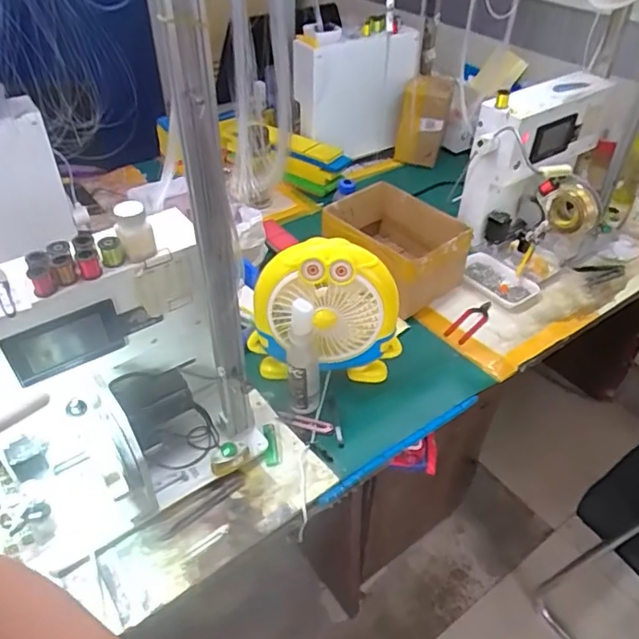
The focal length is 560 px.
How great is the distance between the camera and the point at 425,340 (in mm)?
1101

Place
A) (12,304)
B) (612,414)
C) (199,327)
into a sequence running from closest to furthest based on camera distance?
(12,304)
(199,327)
(612,414)

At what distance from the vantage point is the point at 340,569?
118.7cm

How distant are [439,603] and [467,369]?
0.728 metres

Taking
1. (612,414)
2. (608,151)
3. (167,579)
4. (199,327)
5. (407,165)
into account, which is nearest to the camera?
(167,579)

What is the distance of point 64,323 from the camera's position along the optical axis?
0.693m

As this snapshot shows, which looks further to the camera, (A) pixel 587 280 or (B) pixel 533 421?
(B) pixel 533 421

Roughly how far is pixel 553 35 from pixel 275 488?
1.152 metres

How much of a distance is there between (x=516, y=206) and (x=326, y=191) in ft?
1.553

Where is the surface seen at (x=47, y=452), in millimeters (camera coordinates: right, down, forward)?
(-387, 190, 796)

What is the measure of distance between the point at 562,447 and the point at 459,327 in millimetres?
1117

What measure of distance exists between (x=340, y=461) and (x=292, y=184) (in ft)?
2.579

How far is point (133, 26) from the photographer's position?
0.529 meters

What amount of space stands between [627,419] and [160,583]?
1683 millimetres

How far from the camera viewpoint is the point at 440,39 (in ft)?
5.657

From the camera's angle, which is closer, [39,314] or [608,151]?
[39,314]

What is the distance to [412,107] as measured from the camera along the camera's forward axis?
4.841 feet

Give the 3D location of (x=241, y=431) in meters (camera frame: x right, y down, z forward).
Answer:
(-0.126, 0.180, 0.894)

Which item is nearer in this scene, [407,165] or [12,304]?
[12,304]

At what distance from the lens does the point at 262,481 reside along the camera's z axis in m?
0.863

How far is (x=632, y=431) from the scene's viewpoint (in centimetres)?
187.5

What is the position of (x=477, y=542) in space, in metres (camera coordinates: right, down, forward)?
(0.455, 0.641, 1.609)

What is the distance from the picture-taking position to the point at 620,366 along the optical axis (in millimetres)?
1816
